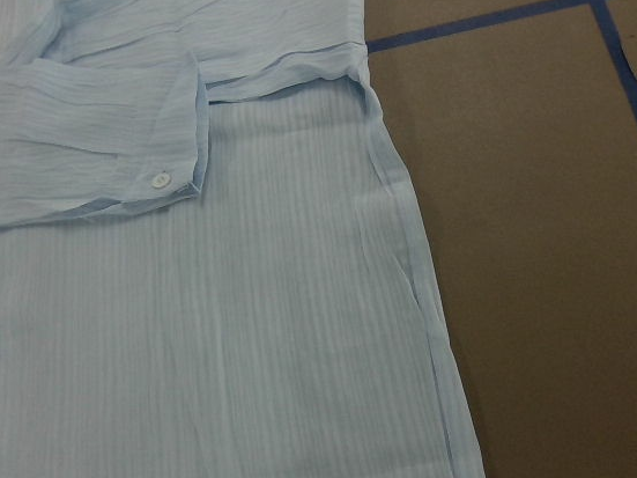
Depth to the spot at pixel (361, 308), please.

31.0 centimetres or so.

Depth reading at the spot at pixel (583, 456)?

The camera is 26.5 centimetres from the spot at pixel (583, 456).

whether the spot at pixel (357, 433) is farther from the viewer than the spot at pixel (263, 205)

no

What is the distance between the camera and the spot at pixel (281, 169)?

I'd say 34.9 centimetres.

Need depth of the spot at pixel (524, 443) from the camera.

I'd say 27.2 centimetres.

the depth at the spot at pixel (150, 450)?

30.5 centimetres or so.

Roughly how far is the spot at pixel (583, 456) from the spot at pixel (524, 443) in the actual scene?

Roughly 2.8 centimetres.

